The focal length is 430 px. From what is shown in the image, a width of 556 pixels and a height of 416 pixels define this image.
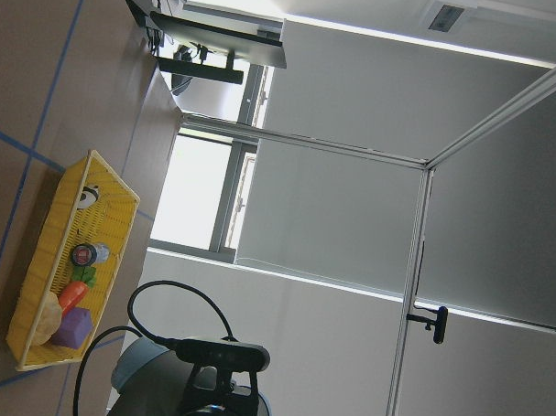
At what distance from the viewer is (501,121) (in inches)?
43.32

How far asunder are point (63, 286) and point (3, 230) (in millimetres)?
260

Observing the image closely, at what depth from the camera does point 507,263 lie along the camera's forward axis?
273.9 centimetres

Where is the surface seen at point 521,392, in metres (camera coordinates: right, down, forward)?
(1.431, 1.087, 2.499)

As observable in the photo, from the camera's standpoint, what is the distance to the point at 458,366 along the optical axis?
2510 mm

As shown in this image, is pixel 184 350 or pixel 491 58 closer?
pixel 184 350

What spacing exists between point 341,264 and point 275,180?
0.69m

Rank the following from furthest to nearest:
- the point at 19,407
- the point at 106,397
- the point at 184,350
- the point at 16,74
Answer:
the point at 106,397 → the point at 19,407 → the point at 16,74 → the point at 184,350

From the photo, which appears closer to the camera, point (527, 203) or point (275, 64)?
point (275, 64)

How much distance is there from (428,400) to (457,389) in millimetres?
188

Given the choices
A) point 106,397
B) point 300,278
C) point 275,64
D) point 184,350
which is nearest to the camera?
point 184,350

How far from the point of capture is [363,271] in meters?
2.69

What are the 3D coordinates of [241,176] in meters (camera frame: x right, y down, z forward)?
(-0.255, -0.223, 2.953)

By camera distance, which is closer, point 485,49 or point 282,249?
point 282,249

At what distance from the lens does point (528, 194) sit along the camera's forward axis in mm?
2815

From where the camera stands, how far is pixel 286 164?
278.6 centimetres

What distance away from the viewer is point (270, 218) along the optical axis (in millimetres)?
2731

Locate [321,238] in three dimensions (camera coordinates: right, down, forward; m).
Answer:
(0.275, 0.193, 2.718)

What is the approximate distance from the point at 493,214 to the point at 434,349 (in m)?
0.97

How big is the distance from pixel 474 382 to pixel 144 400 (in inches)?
100.38

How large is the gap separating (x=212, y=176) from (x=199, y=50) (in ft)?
5.68

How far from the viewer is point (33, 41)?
0.63 m

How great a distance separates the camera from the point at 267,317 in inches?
98.49
